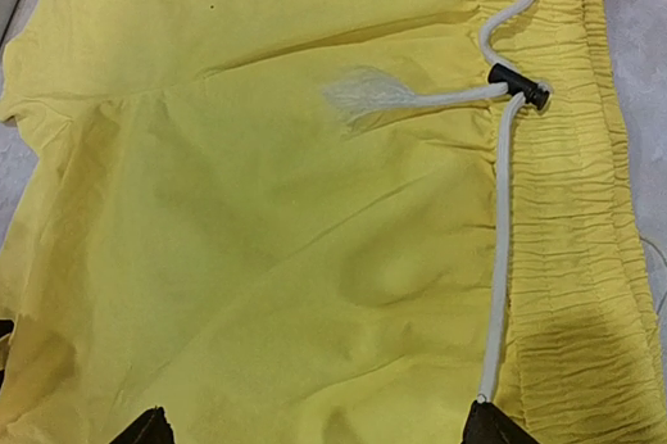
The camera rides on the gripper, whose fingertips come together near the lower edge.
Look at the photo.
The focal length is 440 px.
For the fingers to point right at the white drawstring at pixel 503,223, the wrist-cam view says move up.
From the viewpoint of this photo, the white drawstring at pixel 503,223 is 14.5 centimeters away.
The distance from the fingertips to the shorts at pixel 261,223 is 12.0 centimeters.
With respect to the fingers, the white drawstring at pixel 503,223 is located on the right.
